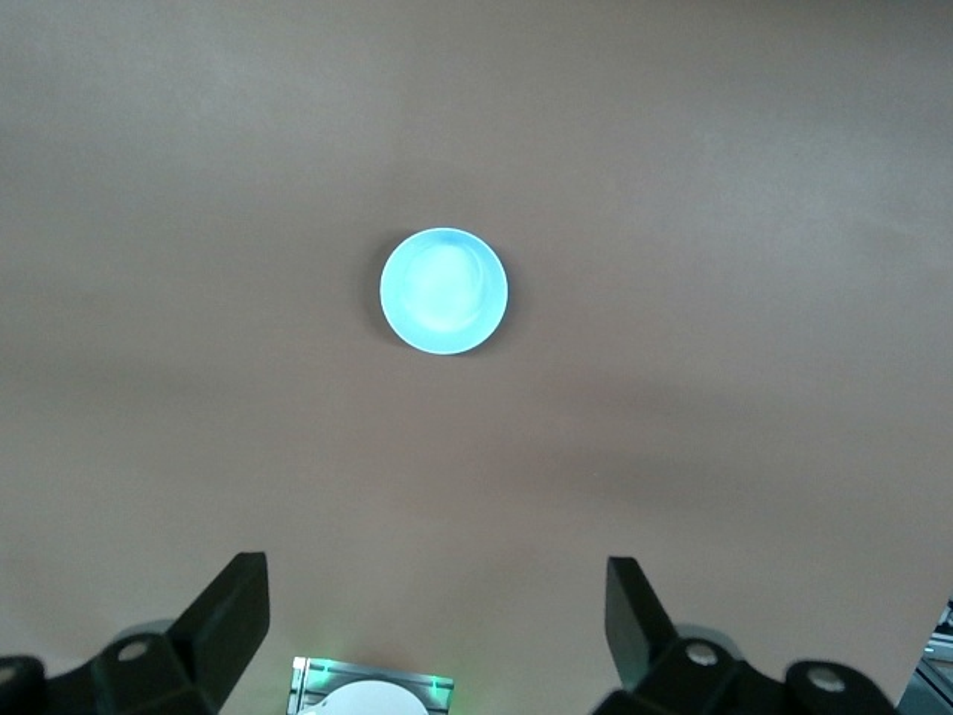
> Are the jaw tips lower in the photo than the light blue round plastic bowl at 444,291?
yes
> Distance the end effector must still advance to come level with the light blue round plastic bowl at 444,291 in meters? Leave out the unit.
0.432
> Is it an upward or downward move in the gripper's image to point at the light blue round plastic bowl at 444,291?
up
